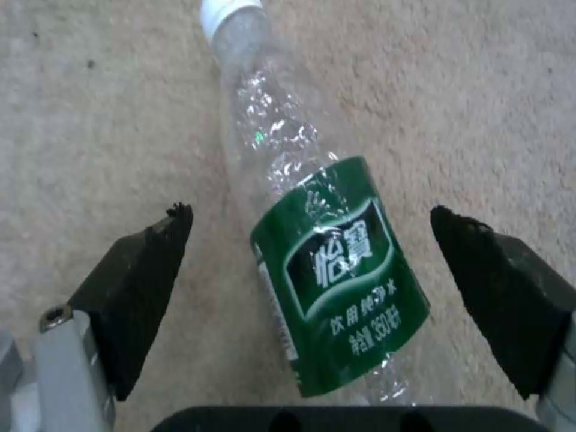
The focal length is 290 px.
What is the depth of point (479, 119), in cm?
19.6
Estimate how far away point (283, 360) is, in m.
0.139
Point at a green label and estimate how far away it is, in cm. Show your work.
Location: (348, 299)
Edge pixels: (274, 303), (399, 247)
Size in pixels = √((399 − 274)² + (303 − 247)²) = 137 px
Actual size ≈ 4.8 cm
Distance from the camera = focal length × actual size / size in pixels = 290 × 4.8 / 137 = 10.2 cm
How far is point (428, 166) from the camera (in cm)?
17.9
